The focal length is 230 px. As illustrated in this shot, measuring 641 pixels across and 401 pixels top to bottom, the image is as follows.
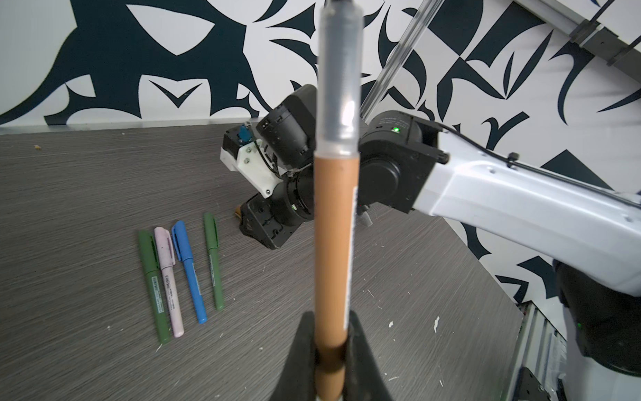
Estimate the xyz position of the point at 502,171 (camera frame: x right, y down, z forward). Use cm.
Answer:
(13.7, -2.0, 16.9)

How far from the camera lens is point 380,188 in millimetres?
187

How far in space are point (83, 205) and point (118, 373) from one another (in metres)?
0.205

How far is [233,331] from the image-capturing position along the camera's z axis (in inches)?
12.26

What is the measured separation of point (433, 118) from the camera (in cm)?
68.9

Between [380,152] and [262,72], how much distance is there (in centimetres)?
44.5

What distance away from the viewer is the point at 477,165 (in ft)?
0.560

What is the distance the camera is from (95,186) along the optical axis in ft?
1.112

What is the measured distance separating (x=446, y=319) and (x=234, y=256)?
429 mm

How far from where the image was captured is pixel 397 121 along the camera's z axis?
196 mm

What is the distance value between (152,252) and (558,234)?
430 mm

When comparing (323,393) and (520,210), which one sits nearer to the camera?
(323,393)

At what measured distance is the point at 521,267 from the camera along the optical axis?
61.7 cm

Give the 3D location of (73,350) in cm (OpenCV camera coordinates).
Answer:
(-25.1, 14.2, 24.8)

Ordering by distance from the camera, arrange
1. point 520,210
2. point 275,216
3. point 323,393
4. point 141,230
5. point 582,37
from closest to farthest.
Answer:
1. point 323,393
2. point 520,210
3. point 275,216
4. point 141,230
5. point 582,37

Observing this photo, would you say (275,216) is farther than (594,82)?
No

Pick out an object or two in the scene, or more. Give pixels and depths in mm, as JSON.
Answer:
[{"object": "orange-brown pen", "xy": [332, 247], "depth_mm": 63}]

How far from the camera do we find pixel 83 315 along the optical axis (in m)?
0.264
